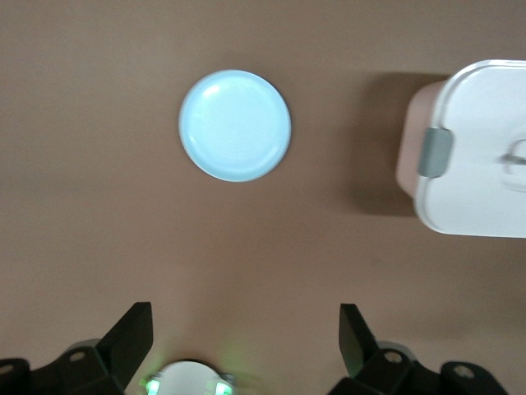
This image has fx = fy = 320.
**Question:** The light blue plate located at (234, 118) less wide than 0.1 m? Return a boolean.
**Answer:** False

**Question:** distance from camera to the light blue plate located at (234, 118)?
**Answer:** 55.0 cm.

